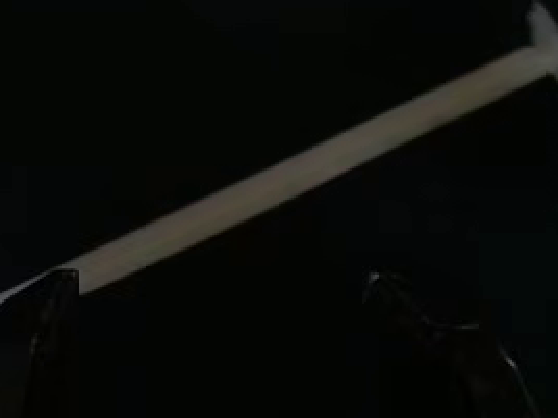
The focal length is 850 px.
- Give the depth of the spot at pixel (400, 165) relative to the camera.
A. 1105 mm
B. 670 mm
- B
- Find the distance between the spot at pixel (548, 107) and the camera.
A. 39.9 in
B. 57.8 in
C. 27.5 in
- C
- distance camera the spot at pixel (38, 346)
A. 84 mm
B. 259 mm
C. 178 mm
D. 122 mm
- A
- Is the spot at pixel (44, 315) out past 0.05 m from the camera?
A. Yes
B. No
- A
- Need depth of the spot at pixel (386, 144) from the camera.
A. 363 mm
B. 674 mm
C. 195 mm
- B
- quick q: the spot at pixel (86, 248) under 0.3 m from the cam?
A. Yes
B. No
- B
